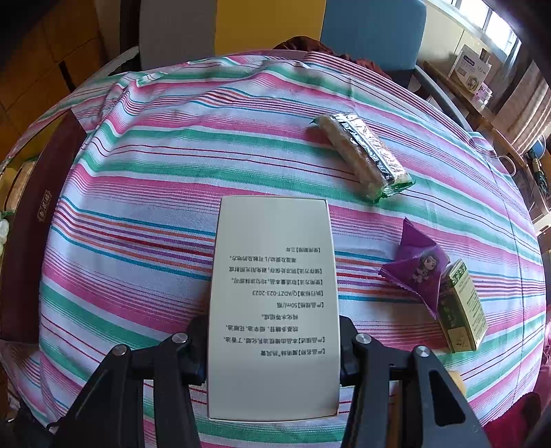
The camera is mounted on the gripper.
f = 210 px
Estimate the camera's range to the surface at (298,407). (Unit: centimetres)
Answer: Roughly 6.0 centimetres from the viewpoint.
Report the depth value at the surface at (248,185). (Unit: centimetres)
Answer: About 15.8 centimetres.
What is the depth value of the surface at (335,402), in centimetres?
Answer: It's about 6.1 centimetres away.
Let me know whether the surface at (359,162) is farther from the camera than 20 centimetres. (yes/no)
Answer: No.
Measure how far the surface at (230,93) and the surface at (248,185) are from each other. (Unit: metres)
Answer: Estimated: 0.136 metres.
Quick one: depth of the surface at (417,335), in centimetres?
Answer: Close to 12.1 centimetres.
